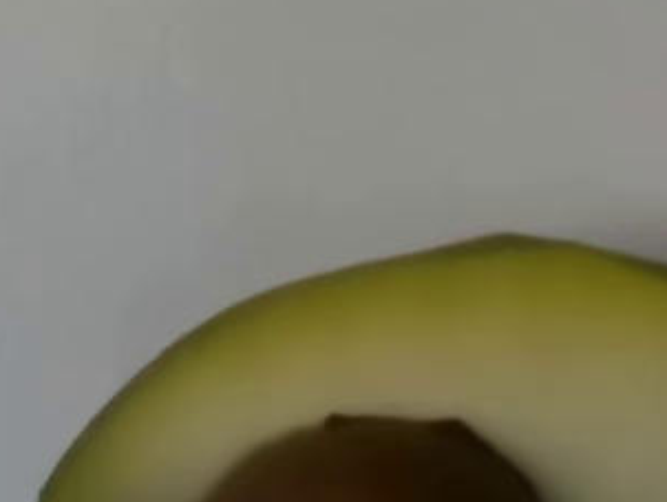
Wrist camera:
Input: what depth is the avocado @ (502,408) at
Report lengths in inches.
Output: About 5.2in.
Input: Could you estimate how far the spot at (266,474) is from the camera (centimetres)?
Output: About 13.0cm.
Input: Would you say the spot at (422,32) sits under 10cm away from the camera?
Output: Nope.
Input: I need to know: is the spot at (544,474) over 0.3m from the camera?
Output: Nope.
